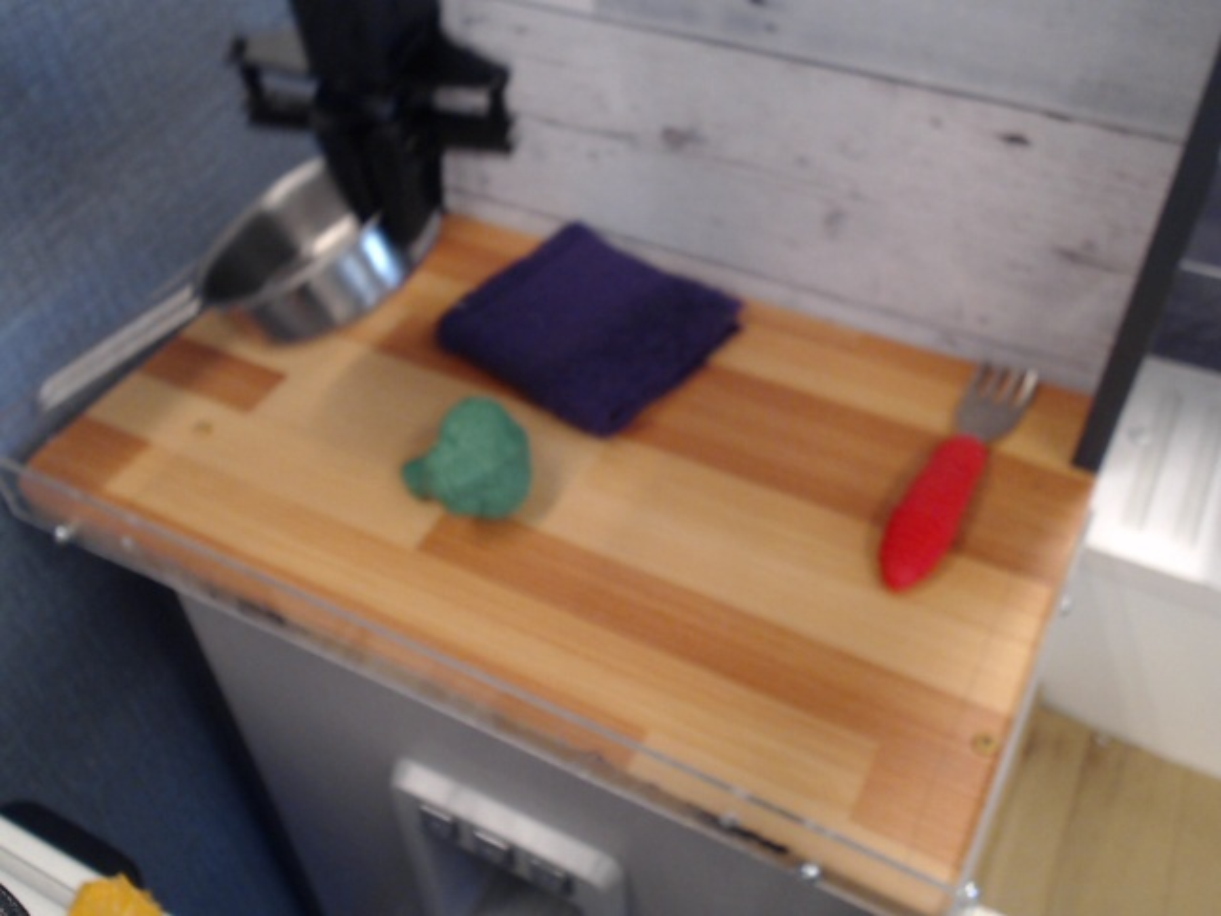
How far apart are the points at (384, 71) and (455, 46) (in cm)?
2.7
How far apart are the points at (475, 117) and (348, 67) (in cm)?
4.3
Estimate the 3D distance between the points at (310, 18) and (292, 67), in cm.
2.7
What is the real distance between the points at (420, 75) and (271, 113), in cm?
6.7
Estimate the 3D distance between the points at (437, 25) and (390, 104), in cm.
3.0
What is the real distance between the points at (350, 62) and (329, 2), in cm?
2.0
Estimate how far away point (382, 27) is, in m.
0.360
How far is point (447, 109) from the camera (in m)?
0.389
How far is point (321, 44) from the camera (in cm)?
36.6
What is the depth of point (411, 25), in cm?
37.6
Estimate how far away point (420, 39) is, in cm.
38.4
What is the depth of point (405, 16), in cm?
37.2
